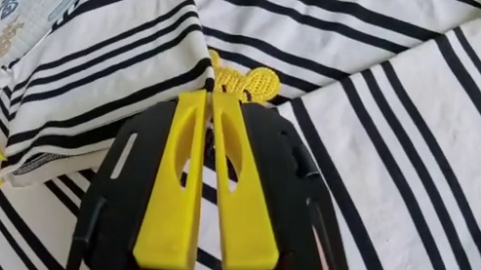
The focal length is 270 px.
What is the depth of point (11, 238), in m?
0.207
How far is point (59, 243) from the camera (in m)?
0.193
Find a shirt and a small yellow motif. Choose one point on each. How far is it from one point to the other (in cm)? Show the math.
Shirt: at (407, 75), depth ≈ 15.9 cm
Small yellow motif: at (260, 85), depth ≈ 18.8 cm
Offset across the image ≈ 10.0 cm
Depth offset = 18.8 - 15.9 = 2.9 cm
Total distance = √(offset across the image² + depth offset²) = √(10.0² + 2.9²) = 10.4 cm
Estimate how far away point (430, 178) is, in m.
0.132
